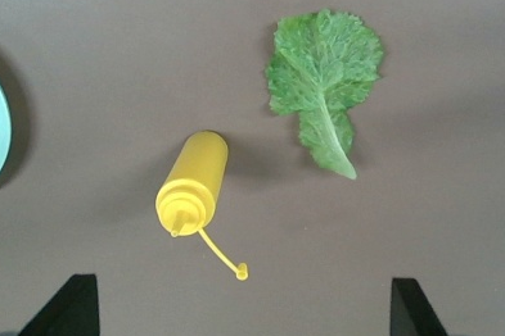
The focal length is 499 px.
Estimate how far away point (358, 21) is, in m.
0.496
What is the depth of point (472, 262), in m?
0.579
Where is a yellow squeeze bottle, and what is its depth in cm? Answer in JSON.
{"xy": [189, 185], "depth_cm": 39.6}
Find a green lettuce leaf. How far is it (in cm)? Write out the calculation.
Pixel: (323, 75)
Edge pixels: (305, 146), (335, 12)
Apparent size = √((335 − 305)² + (146 − 12)²) = 137 px
Physical size ≈ 14.2 cm
Distance = focal length × physical size / apparent size = 499 × 14.2 / 137 = 51.7 cm
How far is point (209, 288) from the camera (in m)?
0.582
